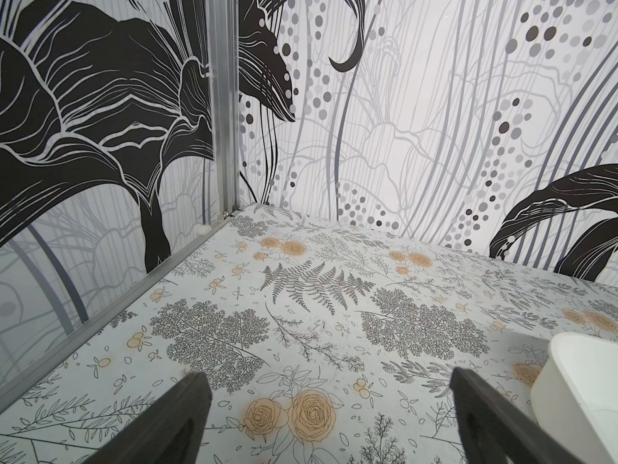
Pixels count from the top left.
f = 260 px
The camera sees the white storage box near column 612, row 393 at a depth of 235 mm.
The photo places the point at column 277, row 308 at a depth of 308 mm.
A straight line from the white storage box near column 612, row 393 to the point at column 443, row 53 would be 436 mm long.
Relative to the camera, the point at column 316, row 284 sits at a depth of 350 mm.
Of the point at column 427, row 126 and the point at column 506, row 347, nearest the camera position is the point at column 506, row 347.
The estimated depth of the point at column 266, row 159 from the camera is 513 mm.
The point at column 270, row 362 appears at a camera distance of 252 mm.
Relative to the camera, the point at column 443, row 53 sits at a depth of 381 mm.
